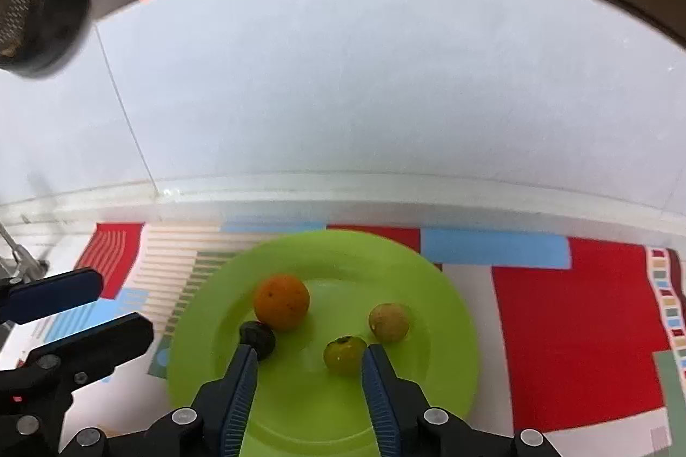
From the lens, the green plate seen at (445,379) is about 19.5 centimetres away.
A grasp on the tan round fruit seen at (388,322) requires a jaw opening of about 2.8 centimetres.
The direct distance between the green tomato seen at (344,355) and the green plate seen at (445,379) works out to 7.0 centimetres.
